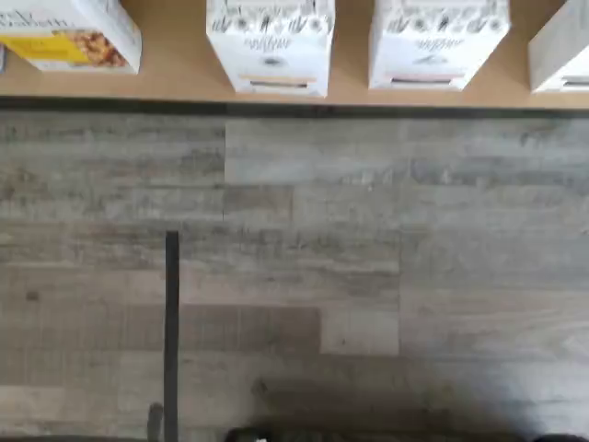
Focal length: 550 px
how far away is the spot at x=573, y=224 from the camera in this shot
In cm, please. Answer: 76 centimetres
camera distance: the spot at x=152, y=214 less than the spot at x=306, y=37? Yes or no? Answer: no
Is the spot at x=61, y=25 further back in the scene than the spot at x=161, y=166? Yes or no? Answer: no
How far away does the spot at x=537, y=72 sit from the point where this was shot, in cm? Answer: 68 centimetres
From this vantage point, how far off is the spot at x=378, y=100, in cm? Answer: 72 centimetres
